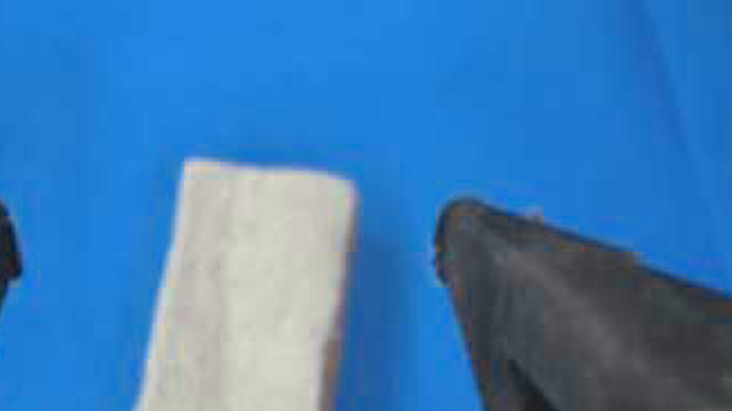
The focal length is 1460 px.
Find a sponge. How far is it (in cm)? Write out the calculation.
Position in the image: (241, 338)
Opposite edges: (152, 331), (337, 352)
Size in pixels = sqrt((337 - 152)**2 + (352 - 331)**2) = 186 px
True size ~ 5.5 cm
Depth = focal length * true size / size in pixels = 1460 * 5.5 / 186 = 43.2 cm
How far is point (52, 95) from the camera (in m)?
0.51
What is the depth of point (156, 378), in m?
0.42
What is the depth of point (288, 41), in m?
0.52
